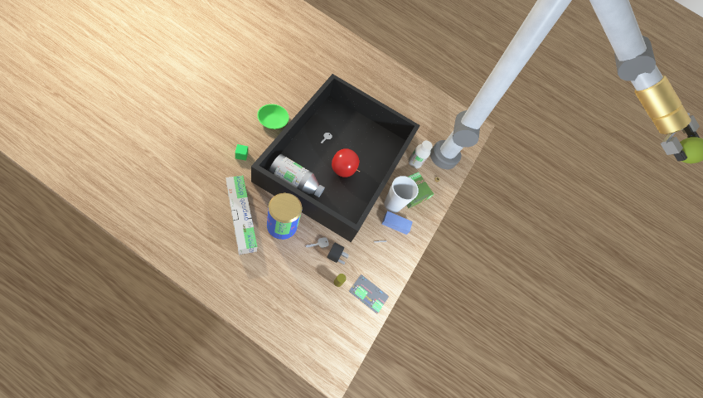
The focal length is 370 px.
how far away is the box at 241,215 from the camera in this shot 85.5 centimeters.
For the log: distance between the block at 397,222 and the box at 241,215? 39.3 centimeters.
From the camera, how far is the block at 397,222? 96.2 centimeters.
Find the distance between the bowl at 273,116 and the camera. 104.6 centimeters.
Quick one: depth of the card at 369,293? 88.0 centimeters.
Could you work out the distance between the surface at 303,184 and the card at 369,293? 31.1 centimeters.
